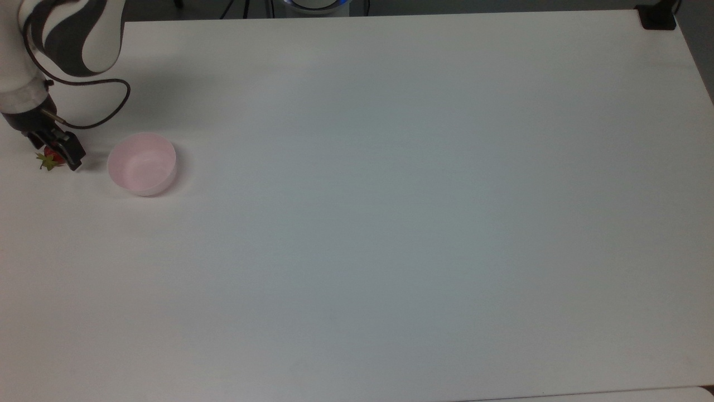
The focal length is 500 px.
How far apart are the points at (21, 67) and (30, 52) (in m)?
0.040
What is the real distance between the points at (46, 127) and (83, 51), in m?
0.205
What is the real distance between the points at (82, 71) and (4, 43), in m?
0.095
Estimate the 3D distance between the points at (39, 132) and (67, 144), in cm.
5.4
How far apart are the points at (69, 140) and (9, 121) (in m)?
0.085
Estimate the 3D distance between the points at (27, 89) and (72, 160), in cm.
15.9
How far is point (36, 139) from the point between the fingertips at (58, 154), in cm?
4.4
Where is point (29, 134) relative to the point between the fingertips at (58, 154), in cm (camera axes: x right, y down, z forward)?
-3.2, -3.4, -3.3
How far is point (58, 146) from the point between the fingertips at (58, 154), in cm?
7.7
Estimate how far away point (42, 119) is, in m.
0.795
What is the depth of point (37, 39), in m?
0.686
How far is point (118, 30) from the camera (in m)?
0.711
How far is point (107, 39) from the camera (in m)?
0.696
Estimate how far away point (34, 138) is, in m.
0.901
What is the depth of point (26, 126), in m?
0.788
